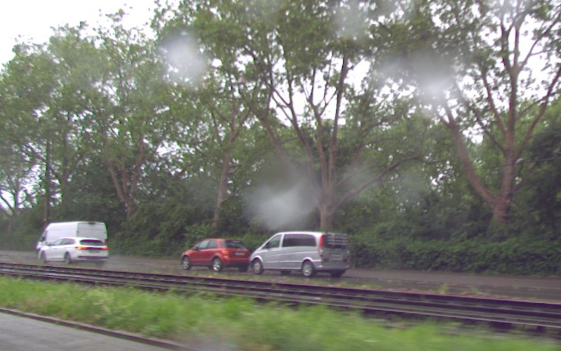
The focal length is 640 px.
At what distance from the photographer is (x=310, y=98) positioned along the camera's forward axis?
3945 centimetres

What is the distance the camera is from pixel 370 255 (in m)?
30.8

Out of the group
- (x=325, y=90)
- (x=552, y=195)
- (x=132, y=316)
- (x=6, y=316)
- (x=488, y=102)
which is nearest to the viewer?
(x=132, y=316)

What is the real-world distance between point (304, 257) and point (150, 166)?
30.7m

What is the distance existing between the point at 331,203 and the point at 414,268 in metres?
7.32

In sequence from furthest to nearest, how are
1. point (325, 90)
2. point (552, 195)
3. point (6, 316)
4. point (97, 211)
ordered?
point (97, 211)
point (325, 90)
point (552, 195)
point (6, 316)

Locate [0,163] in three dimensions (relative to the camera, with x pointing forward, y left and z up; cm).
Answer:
(5714, 2256, 83)

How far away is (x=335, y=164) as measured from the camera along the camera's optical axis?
35.0m

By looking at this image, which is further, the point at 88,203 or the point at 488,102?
the point at 88,203

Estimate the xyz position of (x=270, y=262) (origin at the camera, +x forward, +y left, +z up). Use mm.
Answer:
(27743, 332, -3641)

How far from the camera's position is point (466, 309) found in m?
11.1

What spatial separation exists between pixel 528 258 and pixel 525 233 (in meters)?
1.42

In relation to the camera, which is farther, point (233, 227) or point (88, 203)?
point (88, 203)

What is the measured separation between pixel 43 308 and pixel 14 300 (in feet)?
5.17

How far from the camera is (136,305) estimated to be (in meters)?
10.3

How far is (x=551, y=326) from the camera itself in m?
8.85

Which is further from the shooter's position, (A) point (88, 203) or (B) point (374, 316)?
(A) point (88, 203)

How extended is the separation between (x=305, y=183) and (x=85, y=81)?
58.2 ft

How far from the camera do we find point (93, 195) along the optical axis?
52360 mm

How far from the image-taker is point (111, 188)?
167 ft

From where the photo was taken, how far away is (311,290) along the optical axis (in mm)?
16376

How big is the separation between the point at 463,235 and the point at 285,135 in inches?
682

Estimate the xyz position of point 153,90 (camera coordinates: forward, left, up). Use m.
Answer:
(49.33, 8.98, 5.96)
